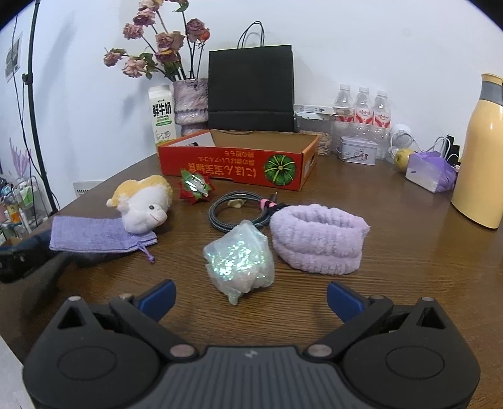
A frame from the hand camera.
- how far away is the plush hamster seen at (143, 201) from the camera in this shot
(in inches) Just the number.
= 11.2
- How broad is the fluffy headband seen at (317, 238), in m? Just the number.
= 0.093
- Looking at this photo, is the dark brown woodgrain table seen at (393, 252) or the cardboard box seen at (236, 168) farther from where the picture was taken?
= cardboard box
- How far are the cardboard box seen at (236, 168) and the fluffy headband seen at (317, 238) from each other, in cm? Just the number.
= 27.4
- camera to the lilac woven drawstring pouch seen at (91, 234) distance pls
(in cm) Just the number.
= 24.0
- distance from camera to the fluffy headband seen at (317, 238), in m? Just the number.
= 0.209
